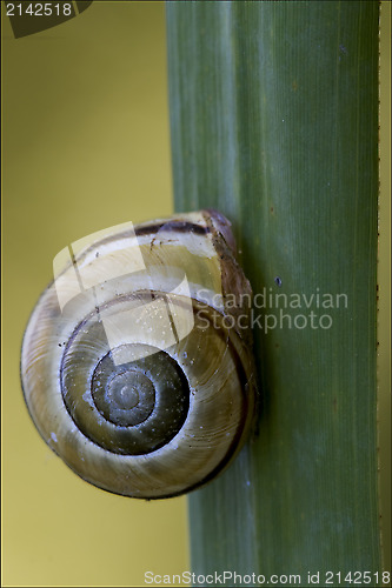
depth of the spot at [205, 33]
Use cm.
Maybe 7.0 cm.
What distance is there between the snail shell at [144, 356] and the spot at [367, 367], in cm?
Approximately 1.6 cm.
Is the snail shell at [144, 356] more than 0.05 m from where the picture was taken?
yes
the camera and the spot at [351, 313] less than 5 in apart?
yes
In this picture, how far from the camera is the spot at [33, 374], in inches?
2.6 in, roughly.
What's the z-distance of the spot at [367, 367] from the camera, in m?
Somewhere near 0.063 m.
